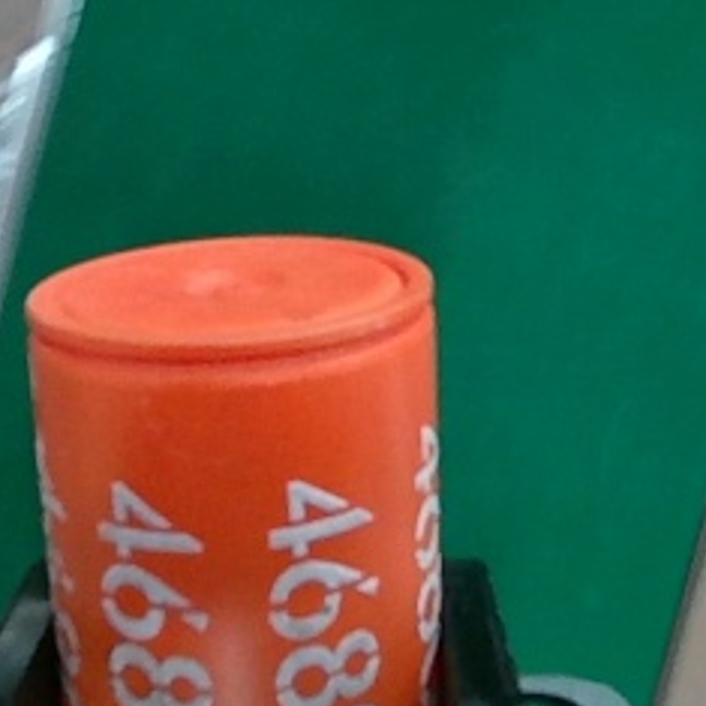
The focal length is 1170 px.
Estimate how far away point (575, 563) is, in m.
0.23
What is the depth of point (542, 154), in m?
0.22
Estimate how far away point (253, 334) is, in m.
0.12
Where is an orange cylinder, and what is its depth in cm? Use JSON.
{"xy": [235, 392], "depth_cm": 11.9}
